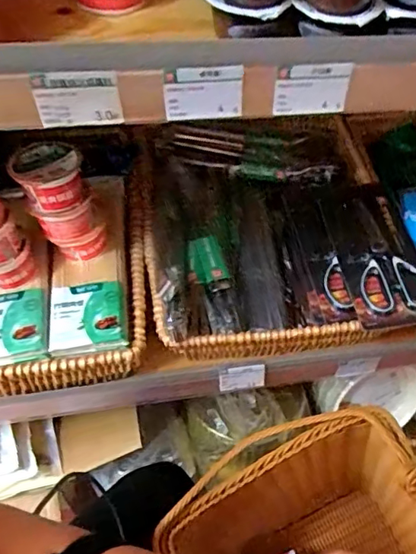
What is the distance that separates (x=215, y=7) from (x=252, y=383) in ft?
1.437

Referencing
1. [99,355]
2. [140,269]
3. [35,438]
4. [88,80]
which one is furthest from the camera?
[35,438]

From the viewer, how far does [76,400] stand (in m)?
0.695

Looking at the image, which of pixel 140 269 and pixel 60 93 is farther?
pixel 140 269

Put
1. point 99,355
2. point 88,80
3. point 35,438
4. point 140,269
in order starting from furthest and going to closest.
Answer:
point 35,438 → point 140,269 → point 99,355 → point 88,80

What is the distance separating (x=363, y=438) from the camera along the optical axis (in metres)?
0.680

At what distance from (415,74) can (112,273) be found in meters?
0.433

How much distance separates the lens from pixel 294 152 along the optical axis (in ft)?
3.070

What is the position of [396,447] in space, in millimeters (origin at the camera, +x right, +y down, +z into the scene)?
(240, 217, 614)

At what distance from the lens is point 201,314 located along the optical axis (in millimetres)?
723

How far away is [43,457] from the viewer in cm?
85.6

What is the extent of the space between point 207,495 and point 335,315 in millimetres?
288

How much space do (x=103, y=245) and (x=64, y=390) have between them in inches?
7.61

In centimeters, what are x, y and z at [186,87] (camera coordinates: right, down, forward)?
(-1.3, -13.8, 44.0)

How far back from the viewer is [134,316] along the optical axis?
66.6 cm

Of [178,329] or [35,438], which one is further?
[35,438]

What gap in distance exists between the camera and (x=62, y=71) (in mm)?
426

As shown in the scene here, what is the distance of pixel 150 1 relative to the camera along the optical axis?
50.2cm

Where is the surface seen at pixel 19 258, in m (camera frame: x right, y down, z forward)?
(-0.211, -0.014, 0.643)

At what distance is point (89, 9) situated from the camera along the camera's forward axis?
48.1 cm

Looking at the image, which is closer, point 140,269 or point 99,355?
point 99,355

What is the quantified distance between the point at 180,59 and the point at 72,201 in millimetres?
253

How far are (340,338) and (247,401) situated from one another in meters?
0.294
